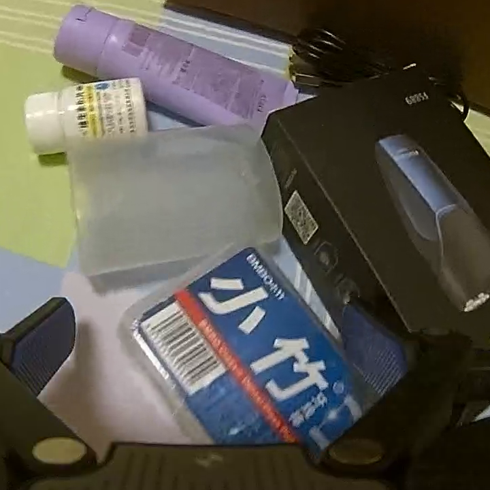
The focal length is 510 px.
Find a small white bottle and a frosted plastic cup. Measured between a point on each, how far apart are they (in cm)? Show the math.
Small white bottle: pixel (103, 108), depth ≈ 17.4 cm
Frosted plastic cup: pixel (179, 194), depth ≈ 16.9 cm
Offset across the image ≈ 4.0 cm
Depth offset = 17.4 - 16.9 = 0.5 cm
Distance = √(offset across the image² + depth offset²) = √(4.0² + 0.5²) = 4.0 cm
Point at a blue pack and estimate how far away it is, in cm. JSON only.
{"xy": [235, 345], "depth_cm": 13.6}
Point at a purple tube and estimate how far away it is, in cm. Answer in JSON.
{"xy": [205, 87], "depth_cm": 19.5}
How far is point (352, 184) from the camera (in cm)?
15.7
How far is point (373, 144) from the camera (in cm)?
16.6
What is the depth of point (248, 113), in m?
0.20
